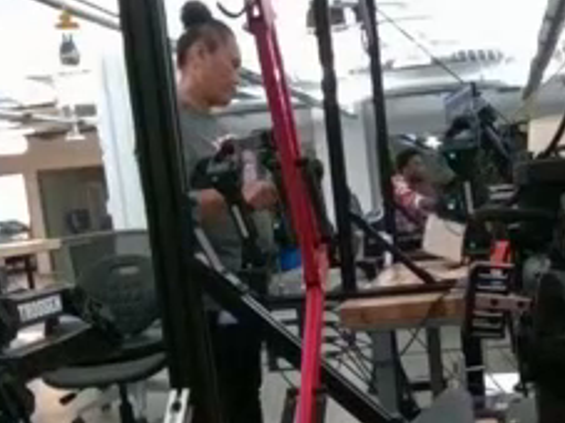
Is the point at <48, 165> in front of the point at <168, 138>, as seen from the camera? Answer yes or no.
No
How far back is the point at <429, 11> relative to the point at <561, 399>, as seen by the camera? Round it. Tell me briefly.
Approximately 4.2 meters.
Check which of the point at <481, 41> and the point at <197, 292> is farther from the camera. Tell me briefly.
The point at <481, 41> sits farther back.
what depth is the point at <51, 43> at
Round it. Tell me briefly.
Depth: 5.1 meters.
